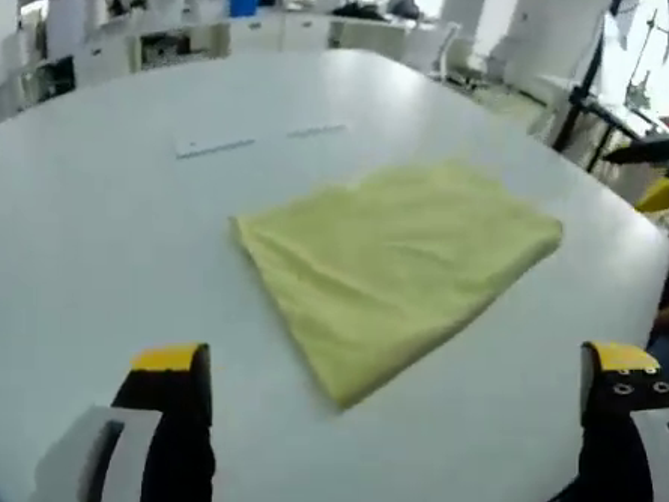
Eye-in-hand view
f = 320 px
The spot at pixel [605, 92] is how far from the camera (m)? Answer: About 0.509 m.
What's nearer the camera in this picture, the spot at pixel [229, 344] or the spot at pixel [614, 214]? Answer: The nearer one is the spot at pixel [229, 344].
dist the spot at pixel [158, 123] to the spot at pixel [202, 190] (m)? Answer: About 0.251 m apart.
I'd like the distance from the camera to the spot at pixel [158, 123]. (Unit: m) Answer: Roughly 0.491 m.
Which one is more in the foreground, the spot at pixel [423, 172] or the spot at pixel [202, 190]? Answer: The spot at pixel [202, 190] is closest.
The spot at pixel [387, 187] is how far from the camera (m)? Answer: Somewhere near 0.399 m.
